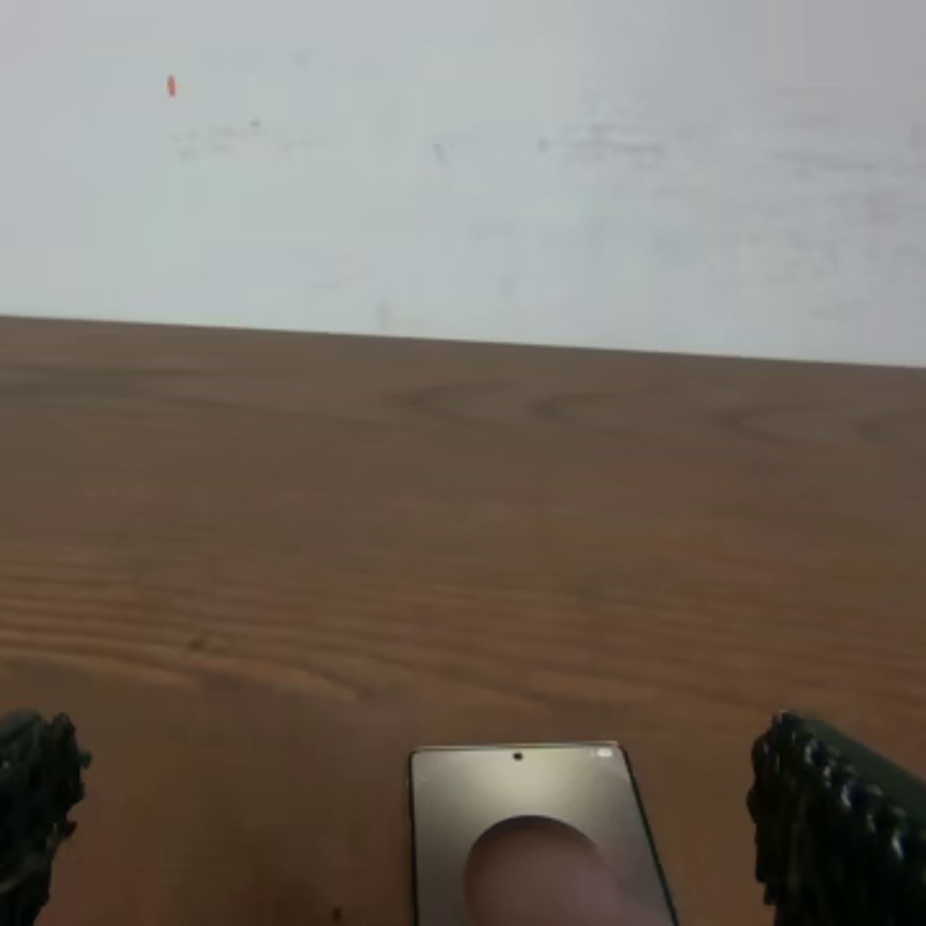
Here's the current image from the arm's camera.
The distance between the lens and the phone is 0.261 meters.
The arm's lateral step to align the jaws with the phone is 0.037 meters right.
